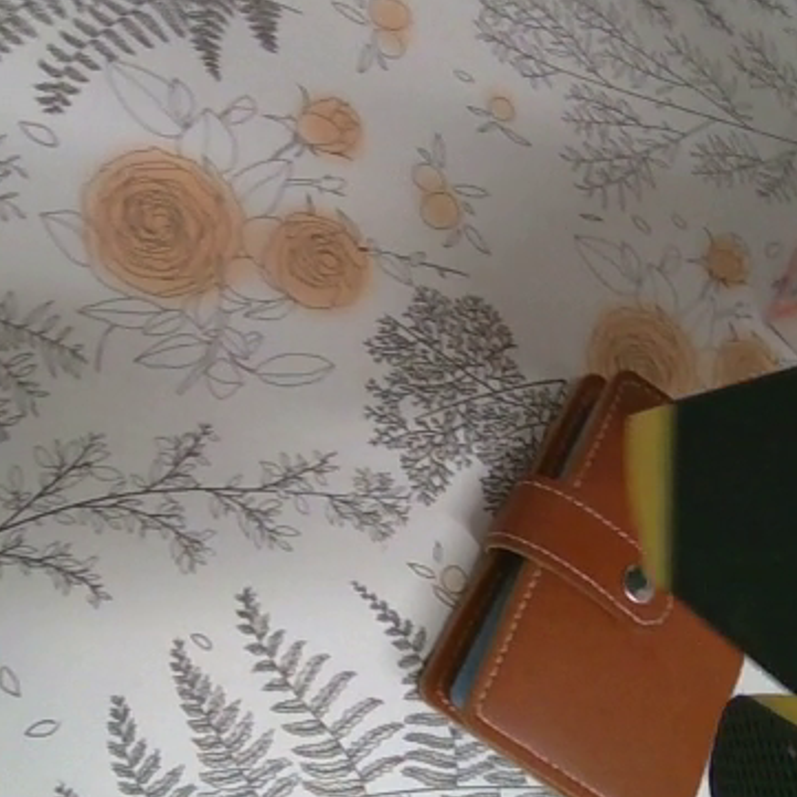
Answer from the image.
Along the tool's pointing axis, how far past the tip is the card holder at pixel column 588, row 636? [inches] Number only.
3.7
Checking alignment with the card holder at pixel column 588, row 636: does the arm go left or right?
right
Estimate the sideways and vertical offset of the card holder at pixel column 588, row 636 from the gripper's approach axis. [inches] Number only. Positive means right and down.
(2.9, 2.5)
